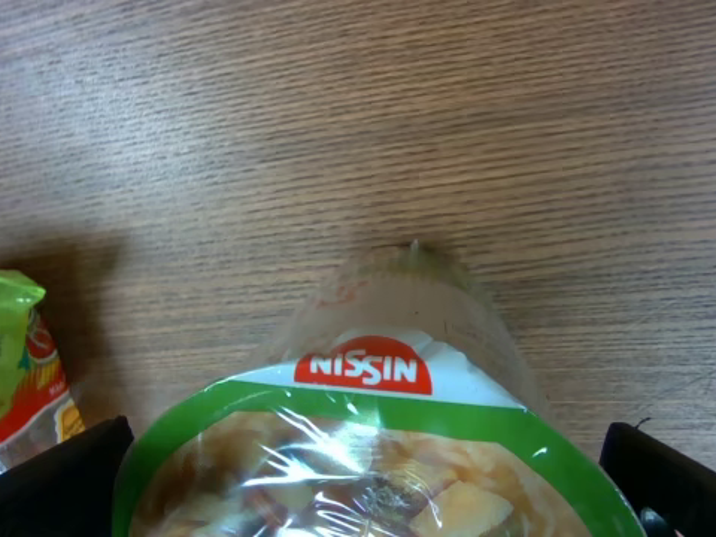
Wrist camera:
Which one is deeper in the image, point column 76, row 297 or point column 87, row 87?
point column 76, row 297
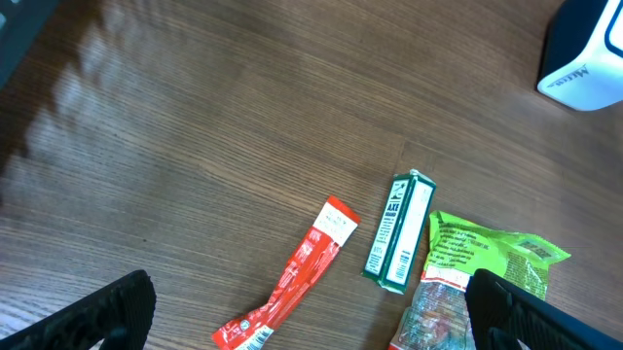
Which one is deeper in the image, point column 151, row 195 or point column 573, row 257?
point column 573, row 257
